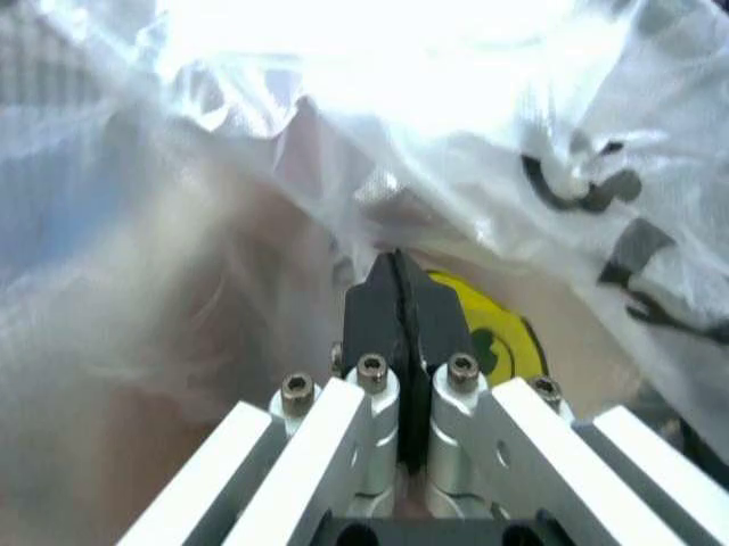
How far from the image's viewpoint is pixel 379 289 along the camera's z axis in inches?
4.71
